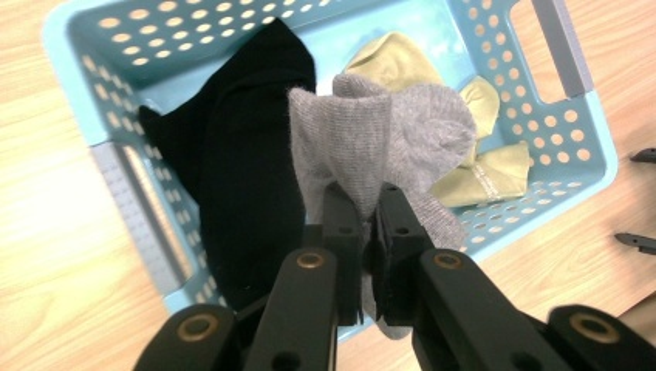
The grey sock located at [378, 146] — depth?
It's 93 millimetres away.
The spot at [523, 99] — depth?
It's 269 millimetres away.
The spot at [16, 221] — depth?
It's 217 millimetres away.
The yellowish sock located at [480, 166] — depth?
It's 274 millimetres away.
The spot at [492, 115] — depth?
It's 280 millimetres away.
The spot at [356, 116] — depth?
It's 89 millimetres away.
